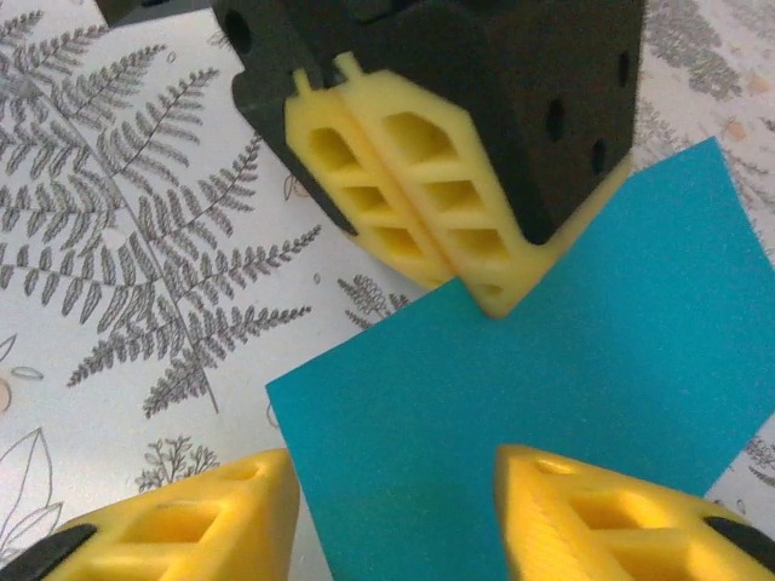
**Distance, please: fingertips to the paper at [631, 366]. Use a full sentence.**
From the end effector fingertips to the paper at [631, 366] it is 7.9 cm.

